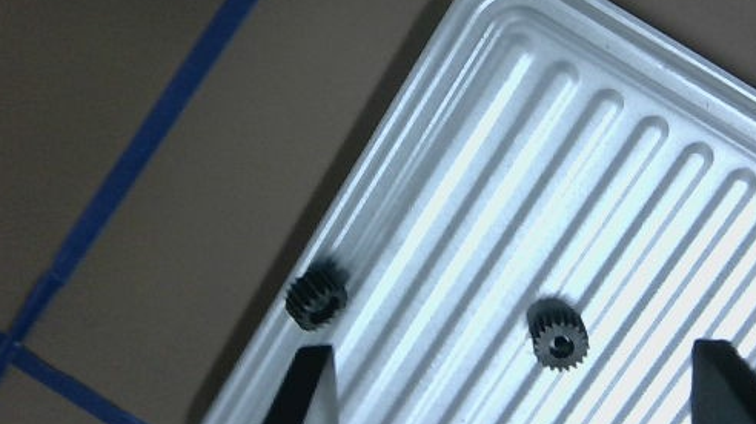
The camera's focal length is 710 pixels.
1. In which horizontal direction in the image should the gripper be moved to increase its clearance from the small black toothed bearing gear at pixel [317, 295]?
right
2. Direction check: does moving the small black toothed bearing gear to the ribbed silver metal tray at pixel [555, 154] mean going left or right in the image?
right
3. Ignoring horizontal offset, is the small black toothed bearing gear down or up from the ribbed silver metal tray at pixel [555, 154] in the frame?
down
